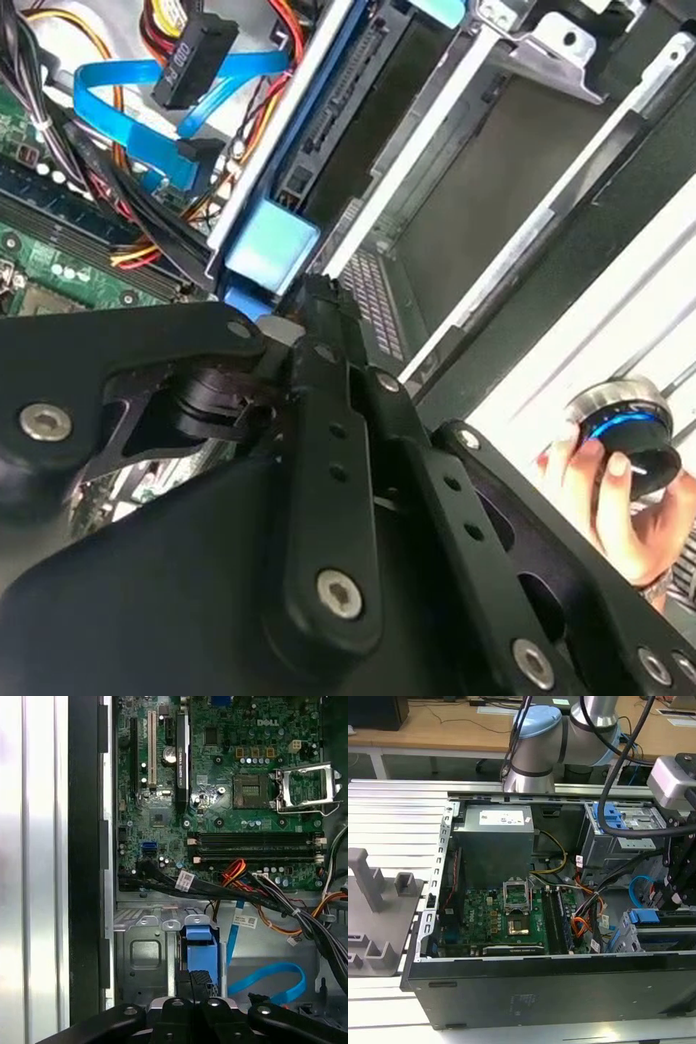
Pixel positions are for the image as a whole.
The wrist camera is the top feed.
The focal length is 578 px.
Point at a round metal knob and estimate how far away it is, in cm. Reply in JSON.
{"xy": [624, 423], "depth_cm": 37.6}
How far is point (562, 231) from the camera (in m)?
0.164
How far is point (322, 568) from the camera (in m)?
0.065
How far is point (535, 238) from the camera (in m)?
0.170
